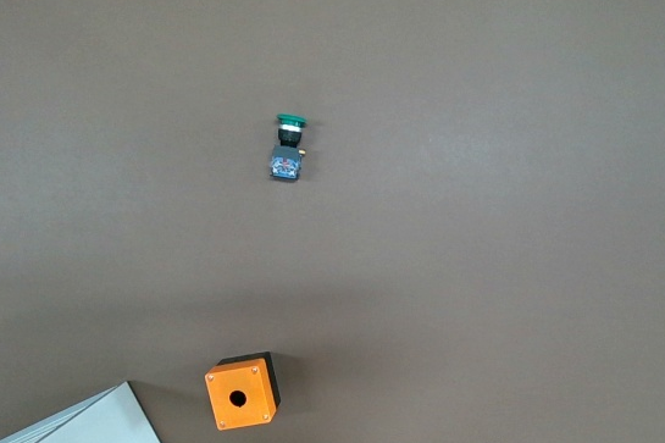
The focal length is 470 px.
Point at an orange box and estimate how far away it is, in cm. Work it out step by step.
Location: (242, 386)
Opposite edges: (208, 397), (276, 386)
Size in pixels = sqrt((276 - 208)**2 + (397 - 386)**2) = 69 px
True size ~ 8.7 cm
Distance from the camera = focal length * true size / size in pixels = 470 * 8.7 / 69 = 59.3 cm
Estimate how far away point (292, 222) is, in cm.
63.6
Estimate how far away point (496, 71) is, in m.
0.599
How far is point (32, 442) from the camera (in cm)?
51.0
